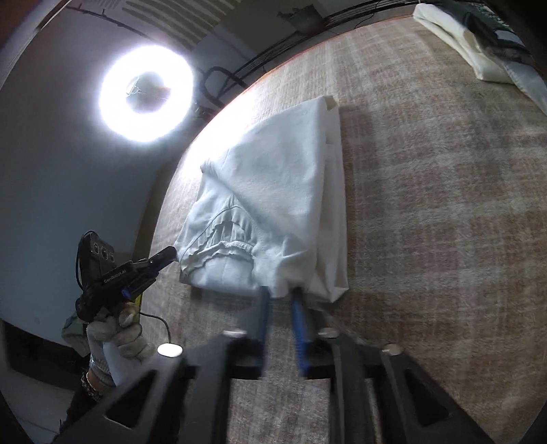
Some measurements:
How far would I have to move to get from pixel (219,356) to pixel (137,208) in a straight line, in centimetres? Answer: About 277.3 centimetres
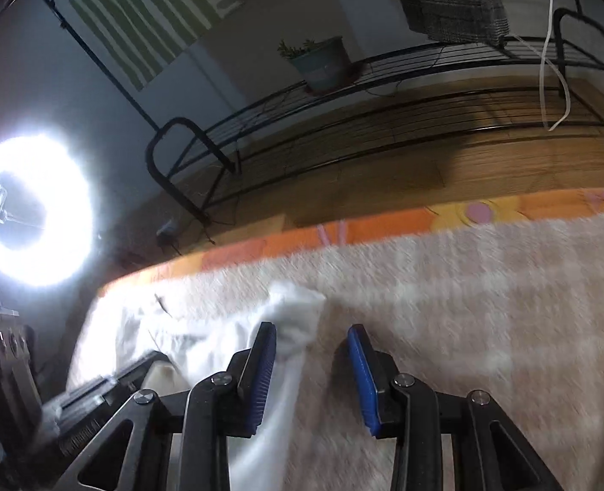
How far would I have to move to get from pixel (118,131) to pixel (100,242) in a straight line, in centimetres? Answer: About 128.6 centimetres
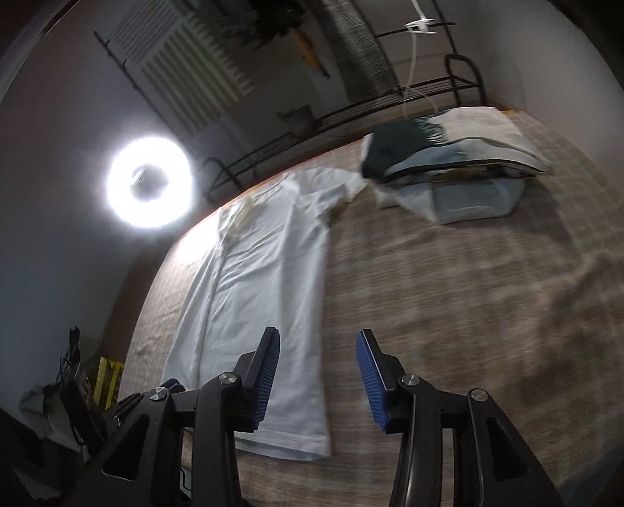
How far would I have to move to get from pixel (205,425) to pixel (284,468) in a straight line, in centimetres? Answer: About 20.0 centimetres
